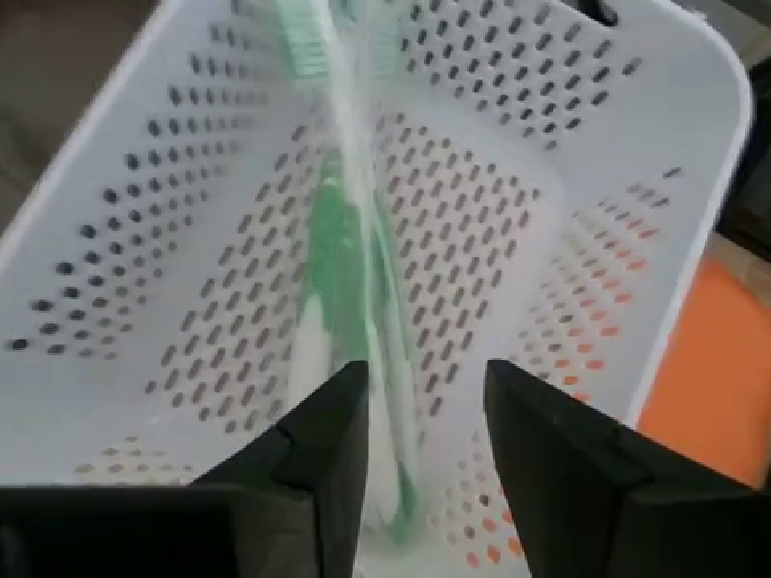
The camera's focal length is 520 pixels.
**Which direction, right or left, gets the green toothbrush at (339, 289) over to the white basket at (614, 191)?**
Right.

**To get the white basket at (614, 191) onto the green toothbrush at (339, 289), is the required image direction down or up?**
Down.

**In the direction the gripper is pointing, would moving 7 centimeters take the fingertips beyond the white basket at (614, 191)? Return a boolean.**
False

